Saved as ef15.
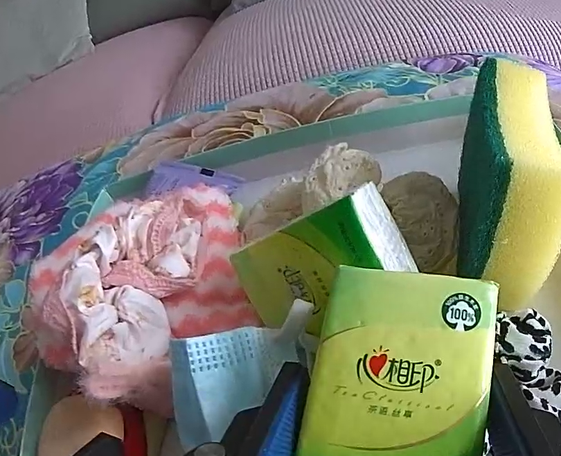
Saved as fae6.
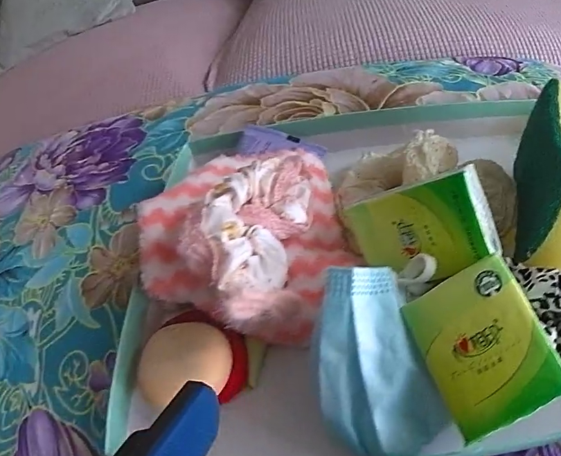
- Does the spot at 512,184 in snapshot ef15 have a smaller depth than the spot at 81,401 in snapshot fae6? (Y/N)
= Y
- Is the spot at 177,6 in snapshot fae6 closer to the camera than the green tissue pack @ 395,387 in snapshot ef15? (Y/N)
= N
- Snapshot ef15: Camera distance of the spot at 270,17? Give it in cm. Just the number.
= 57.1
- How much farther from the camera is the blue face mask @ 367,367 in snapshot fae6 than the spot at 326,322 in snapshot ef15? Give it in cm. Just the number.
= 4.6
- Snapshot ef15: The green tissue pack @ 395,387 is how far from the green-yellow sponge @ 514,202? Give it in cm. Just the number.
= 6.7
